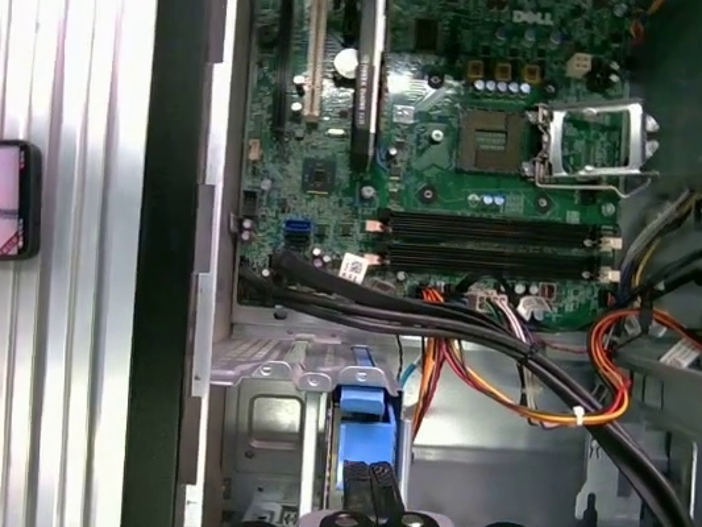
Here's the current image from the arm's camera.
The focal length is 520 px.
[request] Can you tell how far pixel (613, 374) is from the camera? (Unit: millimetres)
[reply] 291mm
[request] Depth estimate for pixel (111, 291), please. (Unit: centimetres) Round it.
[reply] 35cm
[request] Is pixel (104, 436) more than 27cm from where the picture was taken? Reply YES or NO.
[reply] YES
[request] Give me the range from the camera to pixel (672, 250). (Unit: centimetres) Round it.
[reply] 35cm
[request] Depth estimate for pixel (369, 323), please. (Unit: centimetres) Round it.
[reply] 26cm
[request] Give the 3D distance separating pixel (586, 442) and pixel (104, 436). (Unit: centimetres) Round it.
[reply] 31cm
